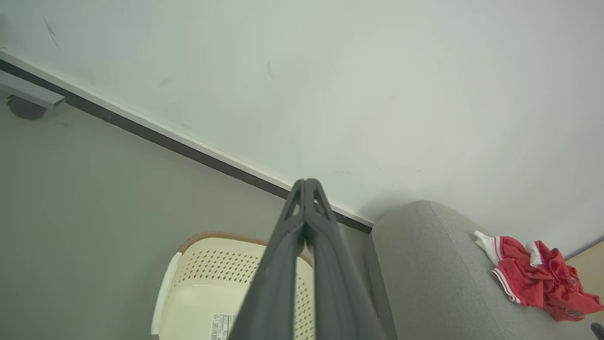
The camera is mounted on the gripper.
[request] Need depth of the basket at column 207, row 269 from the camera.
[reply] 45.7 centimeters
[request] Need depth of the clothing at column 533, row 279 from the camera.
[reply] 47.7 centimeters
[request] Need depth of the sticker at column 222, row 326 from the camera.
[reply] 44.1 centimeters
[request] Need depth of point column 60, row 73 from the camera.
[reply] 50.0 centimeters
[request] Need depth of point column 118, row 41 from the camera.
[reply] 47.3 centimeters
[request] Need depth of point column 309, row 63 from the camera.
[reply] 52.9 centimeters
